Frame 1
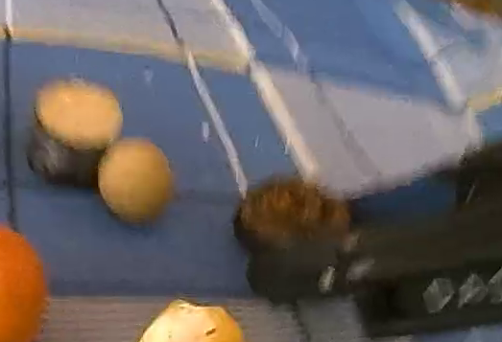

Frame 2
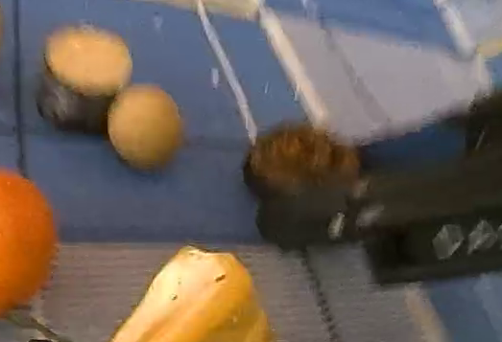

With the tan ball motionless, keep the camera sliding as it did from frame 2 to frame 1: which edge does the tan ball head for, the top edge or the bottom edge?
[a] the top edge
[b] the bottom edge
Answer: b
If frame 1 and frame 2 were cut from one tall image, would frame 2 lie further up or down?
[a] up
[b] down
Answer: b
